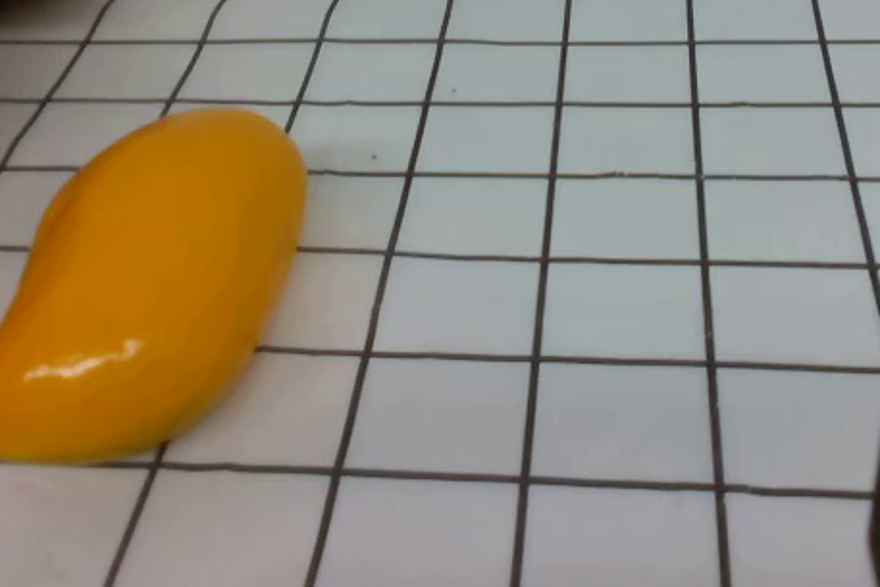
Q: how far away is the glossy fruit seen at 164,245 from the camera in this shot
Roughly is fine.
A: Somewhere near 32 centimetres.
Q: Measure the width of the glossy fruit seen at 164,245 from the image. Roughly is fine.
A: About 7 centimetres across.
